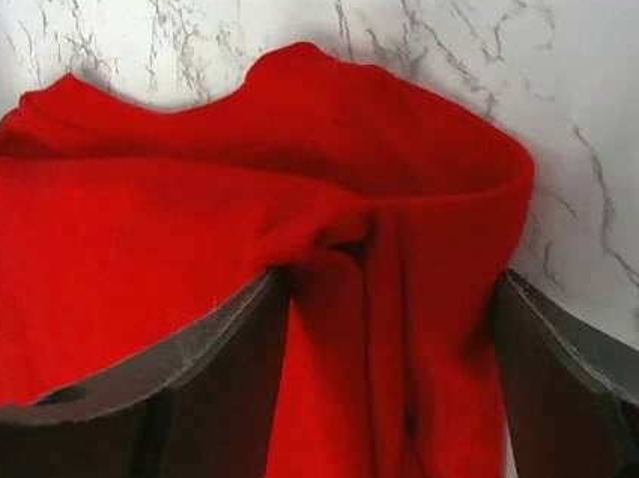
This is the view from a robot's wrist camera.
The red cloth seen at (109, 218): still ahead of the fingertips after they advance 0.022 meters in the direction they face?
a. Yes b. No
a.
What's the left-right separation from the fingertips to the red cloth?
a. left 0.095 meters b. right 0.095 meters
a.
